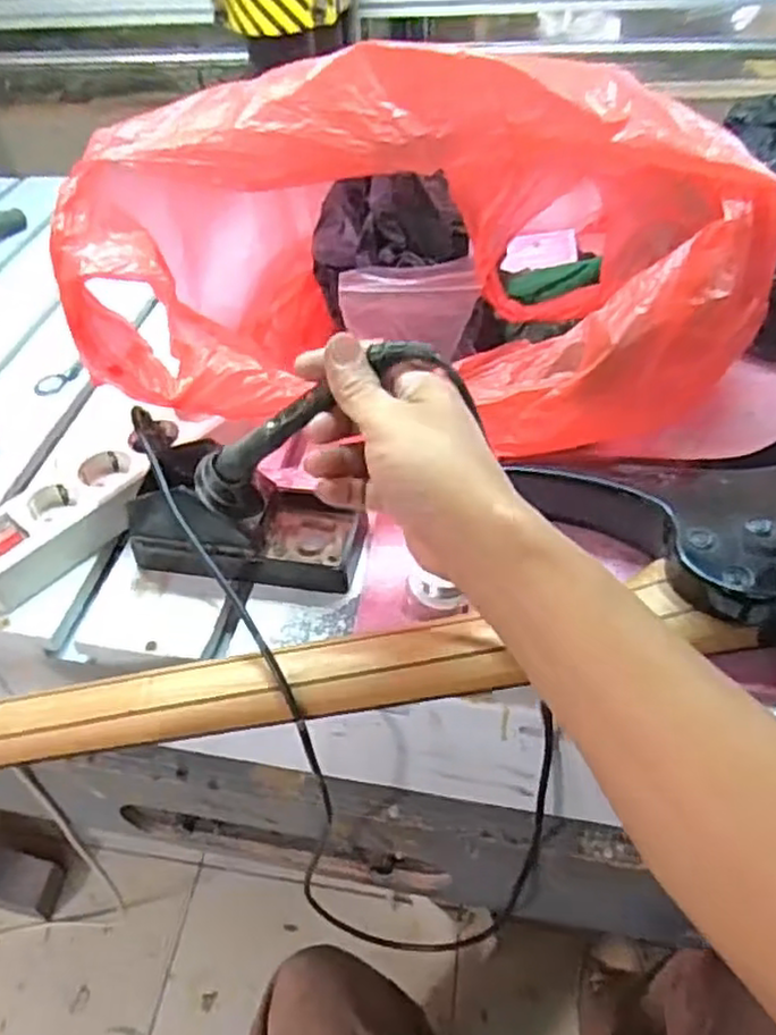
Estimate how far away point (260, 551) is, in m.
0.481
